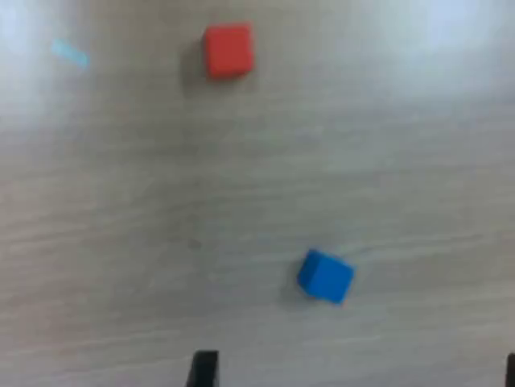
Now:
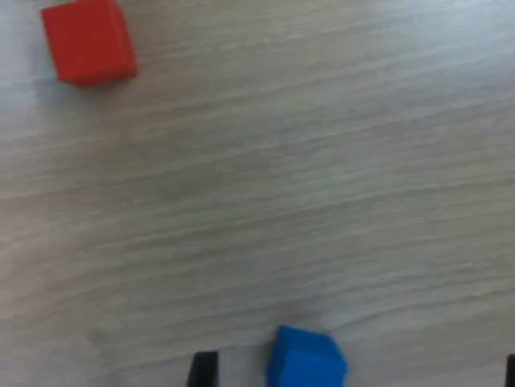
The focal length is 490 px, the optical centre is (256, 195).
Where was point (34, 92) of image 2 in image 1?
[181, 79]
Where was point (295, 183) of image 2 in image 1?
[332, 155]
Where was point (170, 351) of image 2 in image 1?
[242, 255]
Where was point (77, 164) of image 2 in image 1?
[201, 128]
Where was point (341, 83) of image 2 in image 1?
[366, 96]
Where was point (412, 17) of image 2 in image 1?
[411, 61]
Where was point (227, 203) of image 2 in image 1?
[289, 163]
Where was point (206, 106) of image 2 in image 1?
[284, 100]
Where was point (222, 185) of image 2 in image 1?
[287, 152]
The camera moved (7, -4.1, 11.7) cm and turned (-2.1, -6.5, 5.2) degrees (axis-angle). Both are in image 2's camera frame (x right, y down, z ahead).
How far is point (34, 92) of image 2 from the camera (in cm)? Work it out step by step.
Match in image 1: (181, 79)
Lens distortion: small
With the camera's turn undone = (181, 79) rotated by (2.1, 6.5, -5.2) degrees = (226, 66)
Shift in x = 226 - 34 = 192 px
Pixels from centre = 226 - 256 = -30 px
Depth = (focal length × move right - pixels from centre × move ahead) / shift = (490 × 7 - (-30) × 11.7) / 192 = (3430 - (-351)) / 192 = 3781 / 192 = 19.7 cm
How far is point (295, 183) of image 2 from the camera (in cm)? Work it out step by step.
Match in image 1: (332, 155)
Lens distortion: small
With the camera's turn undone = (332, 155) rotated by (2.1, 6.5, -5.2) degrees = (386, 126)
Shift in x = 386 - 295 = 91 px
Pixels from centre = 386 - 256 = 130 px
Depth = (focal length × move right - pixels from centre × move ahead) / shift = (490 × 7 - 130 × 11.7) / 91 = (3430 - 1521) / 91 = 1909 / 91 = 21.0 cm
